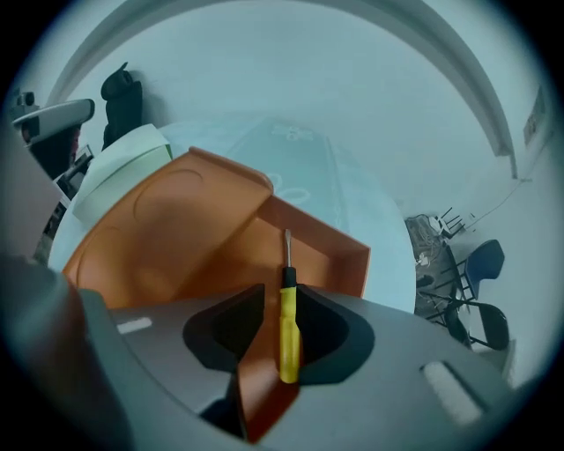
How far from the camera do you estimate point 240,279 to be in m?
0.14

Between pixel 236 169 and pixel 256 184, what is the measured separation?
0.100ft

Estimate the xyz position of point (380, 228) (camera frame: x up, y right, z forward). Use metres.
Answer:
(-0.010, 0.186, 0.218)

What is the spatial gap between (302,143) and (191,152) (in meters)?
0.33

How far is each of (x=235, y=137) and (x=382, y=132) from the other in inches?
30.10

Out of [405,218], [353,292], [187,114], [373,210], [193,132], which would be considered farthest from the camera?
[405,218]

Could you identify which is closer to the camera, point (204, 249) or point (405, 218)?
point (204, 249)

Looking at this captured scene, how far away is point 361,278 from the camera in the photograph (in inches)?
4.26

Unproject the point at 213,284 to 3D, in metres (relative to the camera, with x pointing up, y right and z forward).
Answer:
(-0.071, -0.079, 0.137)

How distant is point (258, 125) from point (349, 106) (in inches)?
18.25

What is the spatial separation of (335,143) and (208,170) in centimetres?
46.1

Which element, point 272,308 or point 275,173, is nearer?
point 272,308

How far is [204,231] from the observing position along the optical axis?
10.3 centimetres

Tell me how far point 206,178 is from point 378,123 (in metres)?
0.85

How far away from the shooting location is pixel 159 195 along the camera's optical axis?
11.4 centimetres

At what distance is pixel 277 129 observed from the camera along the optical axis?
425mm

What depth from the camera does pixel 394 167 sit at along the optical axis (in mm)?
700

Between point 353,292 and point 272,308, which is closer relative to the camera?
point 353,292

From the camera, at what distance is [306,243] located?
0.578 feet

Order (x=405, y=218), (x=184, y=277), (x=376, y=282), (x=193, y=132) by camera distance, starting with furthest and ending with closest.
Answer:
(x=405, y=218) > (x=193, y=132) > (x=376, y=282) > (x=184, y=277)

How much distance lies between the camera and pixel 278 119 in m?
0.52

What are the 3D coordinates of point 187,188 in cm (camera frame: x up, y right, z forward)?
(3.8, -10.2, 12.4)

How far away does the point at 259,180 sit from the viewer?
0.14m
